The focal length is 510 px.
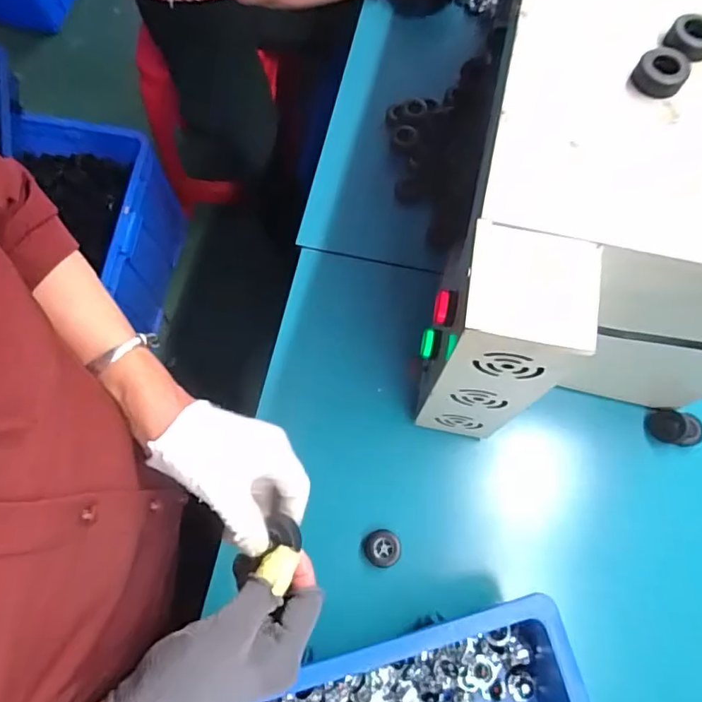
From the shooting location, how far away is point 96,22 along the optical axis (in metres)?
1.615

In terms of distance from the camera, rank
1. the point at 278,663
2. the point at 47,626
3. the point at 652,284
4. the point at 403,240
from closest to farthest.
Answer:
the point at 47,626, the point at 278,663, the point at 652,284, the point at 403,240

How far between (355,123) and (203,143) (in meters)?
0.712

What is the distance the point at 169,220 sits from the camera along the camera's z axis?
4.427 feet

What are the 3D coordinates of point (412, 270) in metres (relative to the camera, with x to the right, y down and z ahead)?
(0.077, -0.102, 0.648)

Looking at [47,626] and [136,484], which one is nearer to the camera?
[47,626]

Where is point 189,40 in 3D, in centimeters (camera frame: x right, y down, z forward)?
(-34.8, -66.9, 109.4)

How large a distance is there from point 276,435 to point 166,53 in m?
1.095

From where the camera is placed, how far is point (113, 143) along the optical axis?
1.172m

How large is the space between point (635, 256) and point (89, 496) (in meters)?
0.382

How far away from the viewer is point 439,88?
29.25 inches

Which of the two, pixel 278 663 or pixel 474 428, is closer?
pixel 278 663

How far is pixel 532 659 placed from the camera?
1.610 ft

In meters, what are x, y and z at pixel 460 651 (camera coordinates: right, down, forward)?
(0.106, 0.292, 0.499)

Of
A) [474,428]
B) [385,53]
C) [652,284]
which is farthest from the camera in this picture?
[385,53]

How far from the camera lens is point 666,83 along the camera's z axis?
0.389 m

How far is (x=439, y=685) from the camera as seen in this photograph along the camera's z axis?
489 mm

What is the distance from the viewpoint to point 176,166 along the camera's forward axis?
129.0 centimetres

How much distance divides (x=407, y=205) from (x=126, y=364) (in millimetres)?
451

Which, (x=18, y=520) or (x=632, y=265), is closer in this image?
(x=18, y=520)

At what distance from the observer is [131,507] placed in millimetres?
346

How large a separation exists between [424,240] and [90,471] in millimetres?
490

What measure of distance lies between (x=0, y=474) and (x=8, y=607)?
62mm
